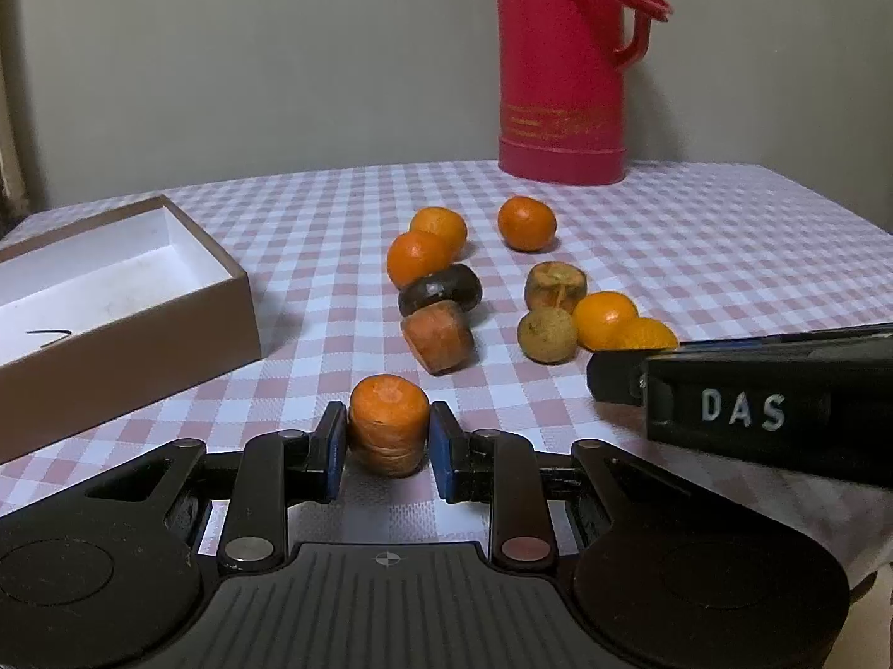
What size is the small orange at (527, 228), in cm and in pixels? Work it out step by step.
True size ≈ 3.7 cm
Endpoints: (527, 197), (527, 251)
Size in the image = 251 − 197 = 54 px
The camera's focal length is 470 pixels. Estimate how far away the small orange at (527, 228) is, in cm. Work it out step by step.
Depth = focal length × true size ÷ size in the image = 470 × 3.7 ÷ 54 = 32.2 cm
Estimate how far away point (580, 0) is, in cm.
36.7
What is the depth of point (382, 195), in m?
0.46
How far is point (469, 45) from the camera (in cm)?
52.8
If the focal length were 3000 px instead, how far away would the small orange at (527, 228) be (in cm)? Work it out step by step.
Depth = focal length × true size ÷ size in the image = 3000 × 3.7 ÷ 54 = 205.6 cm
